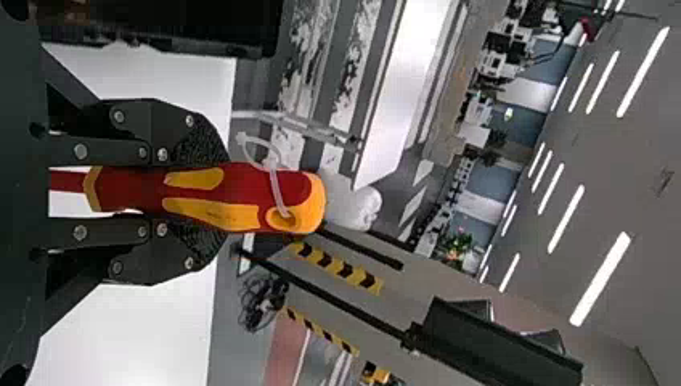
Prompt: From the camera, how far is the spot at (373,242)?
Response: Close to 3.00 m.

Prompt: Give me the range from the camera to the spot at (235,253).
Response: Around 2.17 m.

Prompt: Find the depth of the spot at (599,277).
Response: The camera is 3.67 m from the spot at (599,277).

